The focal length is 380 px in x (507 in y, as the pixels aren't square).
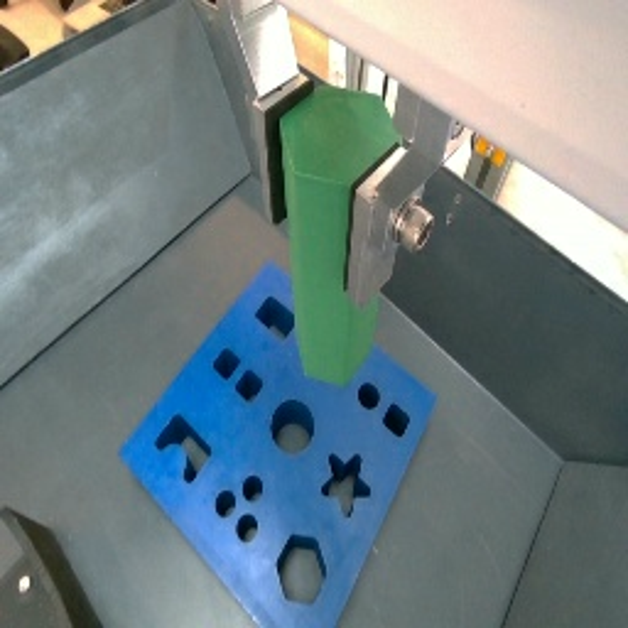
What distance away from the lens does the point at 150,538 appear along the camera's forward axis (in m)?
0.380

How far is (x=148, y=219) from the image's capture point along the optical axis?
0.522 m

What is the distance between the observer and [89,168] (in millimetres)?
482

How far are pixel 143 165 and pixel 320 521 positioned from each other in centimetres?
41.1

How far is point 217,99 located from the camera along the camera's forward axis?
0.568 metres

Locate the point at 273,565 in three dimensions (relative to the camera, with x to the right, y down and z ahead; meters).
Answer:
(-0.029, 0.163, 0.329)

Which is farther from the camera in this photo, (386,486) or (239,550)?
(386,486)

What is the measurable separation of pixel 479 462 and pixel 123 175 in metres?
0.513

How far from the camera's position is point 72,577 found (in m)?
0.354

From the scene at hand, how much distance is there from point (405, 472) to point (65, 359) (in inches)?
16.31

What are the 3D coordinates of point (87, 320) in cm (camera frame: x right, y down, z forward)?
(-28.1, 0.6, 48.5)

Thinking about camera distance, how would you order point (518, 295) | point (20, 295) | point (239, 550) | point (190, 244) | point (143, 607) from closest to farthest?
point (239, 550)
point (143, 607)
point (518, 295)
point (20, 295)
point (190, 244)

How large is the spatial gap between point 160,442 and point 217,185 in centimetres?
30.9

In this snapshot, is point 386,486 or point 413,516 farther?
point 413,516

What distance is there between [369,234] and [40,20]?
1.175 meters

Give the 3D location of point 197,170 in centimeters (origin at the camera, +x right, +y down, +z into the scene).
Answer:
(-15.9, -15.7, 55.5)

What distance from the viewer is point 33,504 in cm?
39.1

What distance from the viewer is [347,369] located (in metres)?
0.176

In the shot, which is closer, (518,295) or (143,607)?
(143,607)

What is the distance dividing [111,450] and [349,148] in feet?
1.322

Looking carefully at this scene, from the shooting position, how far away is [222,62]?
55.6 cm

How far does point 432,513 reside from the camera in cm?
39.7

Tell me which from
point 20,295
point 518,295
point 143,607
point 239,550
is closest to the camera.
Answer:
point 239,550
